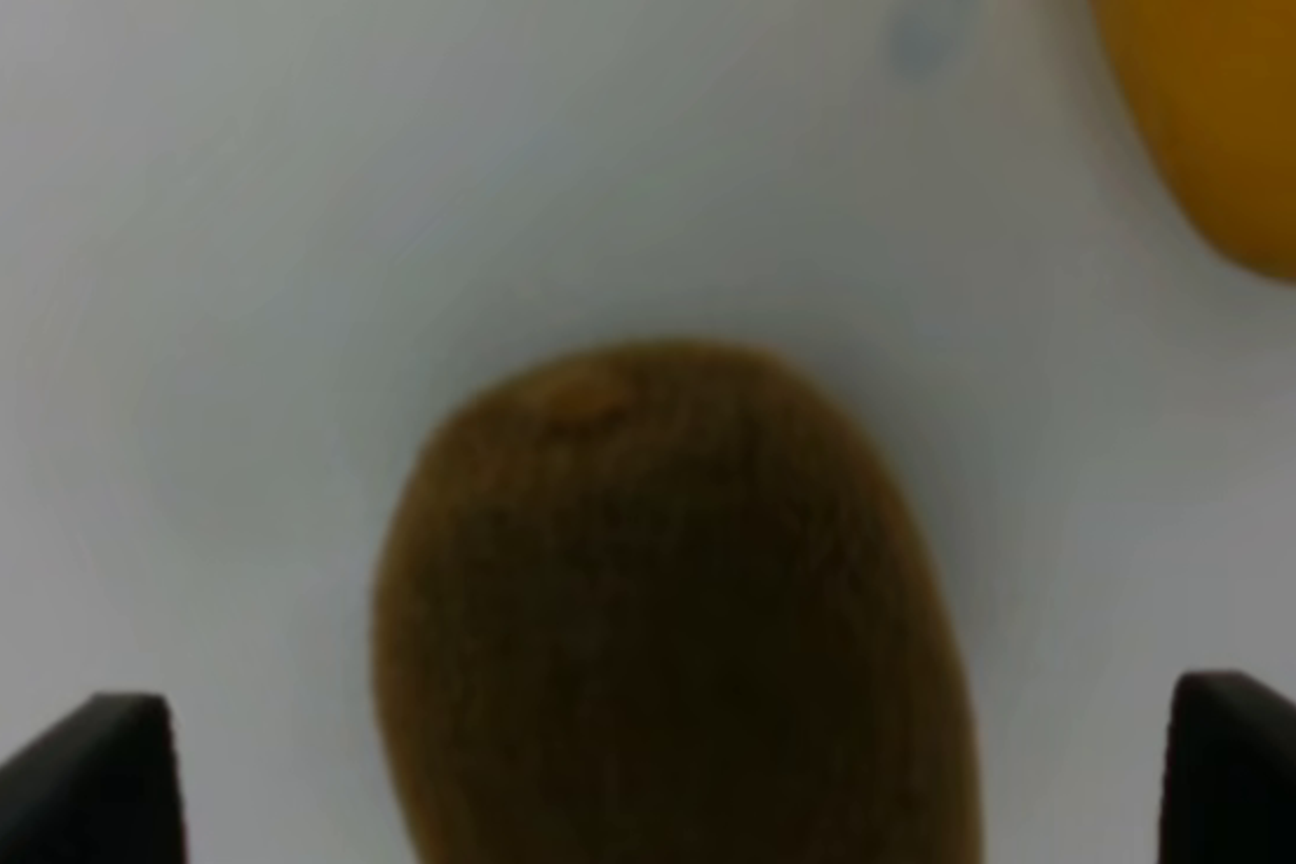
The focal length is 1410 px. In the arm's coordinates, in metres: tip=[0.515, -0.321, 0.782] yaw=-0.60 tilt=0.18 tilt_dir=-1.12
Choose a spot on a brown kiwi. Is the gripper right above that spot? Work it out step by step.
Brown kiwi: at (698, 524)
Where the gripper would land: (626, 560)
Error right in the image ≈ 0.008 m
Error up in the image ≈ 0.002 m
Image right, in the arm's axes = (cos(yaw), sin(yaw)) = (cos(-0.60), sin(-0.60)) = (0.825, -0.565)
Image up, in the arm's axes = (-sin(yaw), cos(yaw)) = (0.565, 0.825)
Move = error right * image right + error up * image up = 0.008 * (0.825, -0.565) + 0.002 * (0.565, 0.825) = (0.008, -0.003) m
Target = tip + move = (0.515, -0.321) + (0.008, -0.003) = (0.523, -0.324) m
Distance to move = sqrt(0.008^2 + (-0.003)^2) = 0.009 m
Lined up (within 0.02 m)? 0.009 < 0.02, so yes
